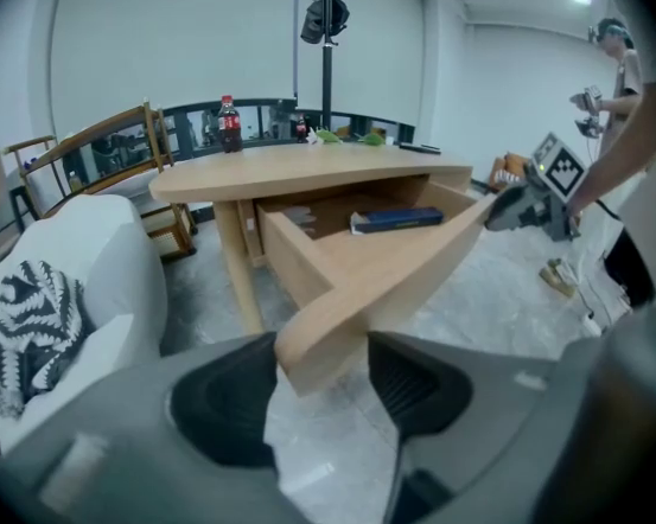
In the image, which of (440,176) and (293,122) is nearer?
(440,176)

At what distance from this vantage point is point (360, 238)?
26.1 cm

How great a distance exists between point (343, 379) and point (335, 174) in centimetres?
44.5

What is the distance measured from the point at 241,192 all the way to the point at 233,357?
0.14 m

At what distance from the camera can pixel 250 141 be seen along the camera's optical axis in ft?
3.64

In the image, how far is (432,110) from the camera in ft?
5.11

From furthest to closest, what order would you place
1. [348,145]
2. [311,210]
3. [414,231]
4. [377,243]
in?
[348,145] > [311,210] > [414,231] > [377,243]

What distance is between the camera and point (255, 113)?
4.066ft

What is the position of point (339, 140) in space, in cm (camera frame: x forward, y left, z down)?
(54.0, -4.6, -42.2)

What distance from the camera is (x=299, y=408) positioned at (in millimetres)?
344

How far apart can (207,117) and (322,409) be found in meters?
1.75

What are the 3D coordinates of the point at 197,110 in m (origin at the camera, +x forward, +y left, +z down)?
(0.776, 0.877, -1.005)

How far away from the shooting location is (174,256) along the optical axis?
0.68m

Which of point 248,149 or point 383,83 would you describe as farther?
point 383,83

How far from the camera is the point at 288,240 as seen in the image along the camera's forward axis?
0.15 meters

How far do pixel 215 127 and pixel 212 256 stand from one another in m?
1.13

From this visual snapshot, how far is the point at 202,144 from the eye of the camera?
1.03m

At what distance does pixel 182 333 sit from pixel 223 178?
536 millimetres

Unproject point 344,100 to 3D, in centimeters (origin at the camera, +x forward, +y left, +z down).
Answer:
(117.5, -16.1, -137.9)

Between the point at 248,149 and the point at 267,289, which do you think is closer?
the point at 248,149

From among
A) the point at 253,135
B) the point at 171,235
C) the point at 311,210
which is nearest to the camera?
the point at 311,210

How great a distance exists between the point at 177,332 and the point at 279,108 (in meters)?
1.64

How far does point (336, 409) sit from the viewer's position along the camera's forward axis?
1.143ft
